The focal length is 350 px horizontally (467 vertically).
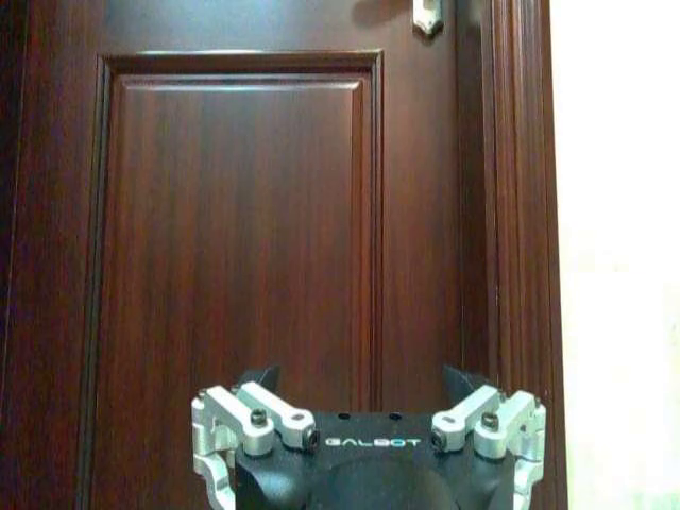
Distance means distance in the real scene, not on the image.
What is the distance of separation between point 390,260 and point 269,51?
311mm

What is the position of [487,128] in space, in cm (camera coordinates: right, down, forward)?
(17.3, -12.1, 42.4)

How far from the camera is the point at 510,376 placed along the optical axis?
388 millimetres

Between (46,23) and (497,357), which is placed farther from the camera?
(46,23)

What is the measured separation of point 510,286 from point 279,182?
13.27 inches

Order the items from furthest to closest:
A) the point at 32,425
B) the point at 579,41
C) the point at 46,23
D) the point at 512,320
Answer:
the point at 46,23, the point at 32,425, the point at 579,41, the point at 512,320

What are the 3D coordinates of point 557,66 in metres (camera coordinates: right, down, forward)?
(0.264, -0.181, 0.431)

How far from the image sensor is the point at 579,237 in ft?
1.355

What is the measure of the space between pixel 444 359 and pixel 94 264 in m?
0.534

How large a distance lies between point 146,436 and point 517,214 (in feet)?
1.822

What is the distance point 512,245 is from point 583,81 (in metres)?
0.189

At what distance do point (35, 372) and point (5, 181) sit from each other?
0.217 m

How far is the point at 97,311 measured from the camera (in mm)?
512

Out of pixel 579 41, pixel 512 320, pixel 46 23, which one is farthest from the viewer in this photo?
pixel 46 23

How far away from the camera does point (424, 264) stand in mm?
512

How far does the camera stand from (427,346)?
1.647 ft

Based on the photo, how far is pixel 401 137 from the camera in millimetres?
528

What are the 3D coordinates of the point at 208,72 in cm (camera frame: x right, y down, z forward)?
(-21.7, -22.0, 53.9)

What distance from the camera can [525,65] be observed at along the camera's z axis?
0.411 metres

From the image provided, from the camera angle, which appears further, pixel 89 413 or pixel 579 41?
pixel 89 413

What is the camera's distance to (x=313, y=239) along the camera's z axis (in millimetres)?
519

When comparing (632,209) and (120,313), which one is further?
(120,313)

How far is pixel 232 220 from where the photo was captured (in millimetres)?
522
